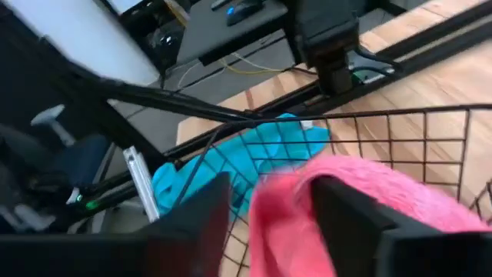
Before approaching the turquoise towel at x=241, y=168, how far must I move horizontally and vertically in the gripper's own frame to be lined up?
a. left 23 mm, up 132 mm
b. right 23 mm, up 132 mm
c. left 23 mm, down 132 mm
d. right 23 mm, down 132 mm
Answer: c
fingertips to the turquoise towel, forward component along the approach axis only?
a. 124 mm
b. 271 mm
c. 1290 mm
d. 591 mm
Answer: b
